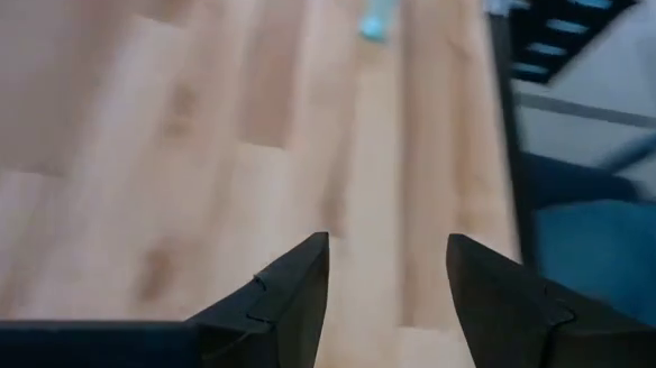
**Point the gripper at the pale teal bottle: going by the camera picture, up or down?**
up

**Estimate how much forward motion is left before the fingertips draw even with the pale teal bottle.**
23.2 centimeters

